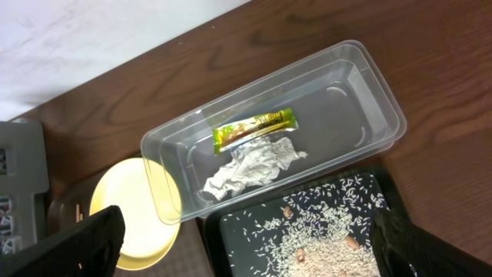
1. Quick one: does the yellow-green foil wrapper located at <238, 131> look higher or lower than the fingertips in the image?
higher
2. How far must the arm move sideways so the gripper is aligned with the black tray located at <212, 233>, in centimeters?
left 5.2 cm
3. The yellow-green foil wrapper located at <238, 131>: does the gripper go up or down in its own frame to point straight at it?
down
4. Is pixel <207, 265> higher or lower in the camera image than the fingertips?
lower
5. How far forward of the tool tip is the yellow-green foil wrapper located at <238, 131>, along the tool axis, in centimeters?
29.3 cm
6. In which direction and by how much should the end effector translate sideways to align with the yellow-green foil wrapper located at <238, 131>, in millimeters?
left 10 mm
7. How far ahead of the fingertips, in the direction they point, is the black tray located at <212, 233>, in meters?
0.228 m
